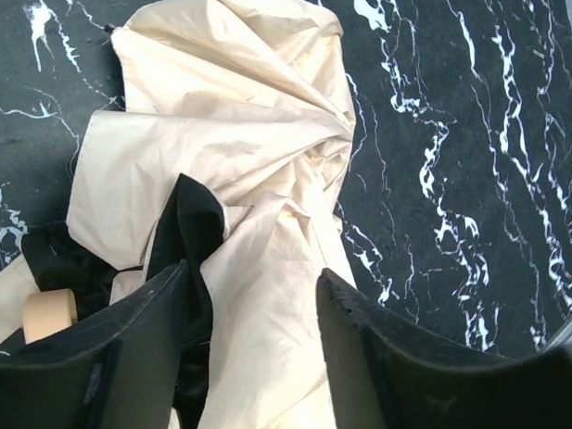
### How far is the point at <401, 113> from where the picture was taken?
Approx. 34 cm

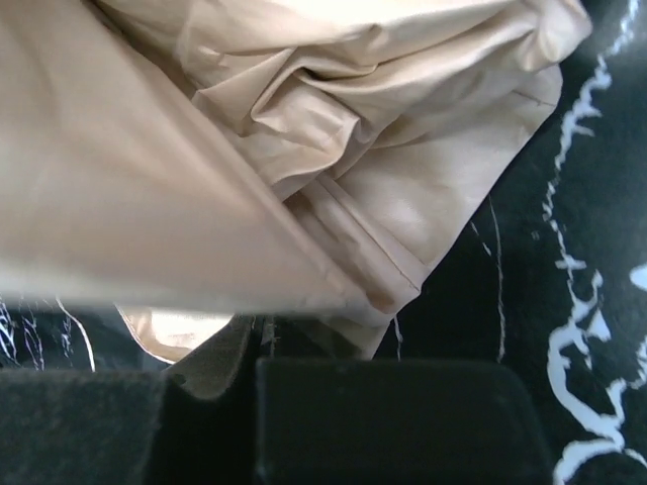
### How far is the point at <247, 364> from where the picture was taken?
Approx. 8 cm

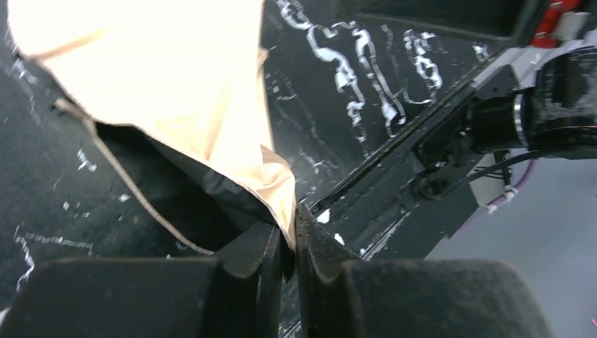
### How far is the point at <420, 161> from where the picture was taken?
Approx. 33 cm

